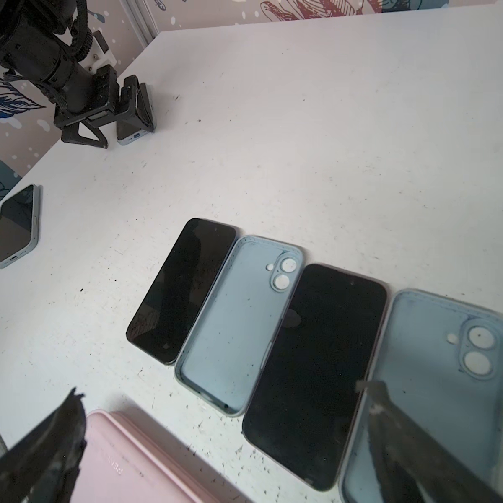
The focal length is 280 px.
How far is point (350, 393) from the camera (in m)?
0.205
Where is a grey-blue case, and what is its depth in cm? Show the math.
Pixel: (226, 348)
Opposite edges: (203, 307), (274, 335)
Size in pixels = √((274 - 203)² + (335 - 307)²) = 76 px
Actual size ≈ 7.4 cm
Depth = focal length · actual size / size in pixels = 280 · 7.4 / 76 = 27.3 cm
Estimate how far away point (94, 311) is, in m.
0.330
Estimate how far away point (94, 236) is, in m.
0.397
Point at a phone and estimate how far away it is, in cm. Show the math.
Pixel: (176, 296)
Opposite edges: (147, 352), (212, 222)
Size in pixels = √((212 - 147)² + (352 - 222)²) = 145 px
Actual size ≈ 14.4 cm
Depth = focal length · actual size / size in pixels = 280 · 14.4 / 145 = 27.8 cm
